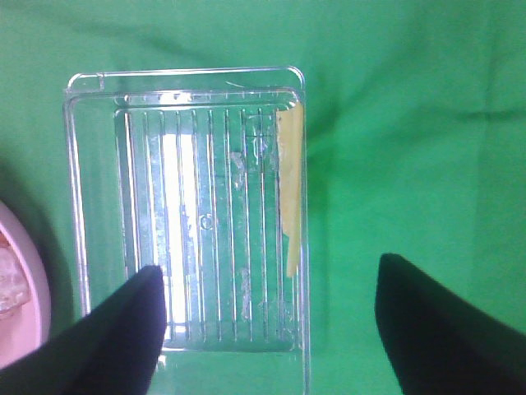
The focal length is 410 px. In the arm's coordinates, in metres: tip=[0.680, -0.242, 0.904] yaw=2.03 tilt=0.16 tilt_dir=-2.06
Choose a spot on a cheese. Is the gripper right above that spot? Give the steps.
Cheese: pixel (289, 189)
Where the gripper would land: (279, 173)
Offset right in the image ≈ 0.007 m
Offset up in the image ≈ -0.009 m
Image right, in the arm's axes = (cos(yaw), sin(yaw)) = (cos(2.03), sin(2.03)) = (-0.443, 0.896)
Image up, in the arm's axes = (-sin(yaw), cos(yaw)) = (-0.896, -0.443)
Move = offset right × image right + offset up × image up = 0.007 × (-0.443, 0.896) + (-0.009) × (-0.896, -0.443) = (0.005, 0.010) m
Target = tip + move = (0.680, -0.242) + (0.005, 0.010) = (0.685, -0.232) m
Length of the move = √(0.005² + 0.010²) = 0.011 m
Lined up (within 0.02 m)? 0.011 < 0.02, so yes
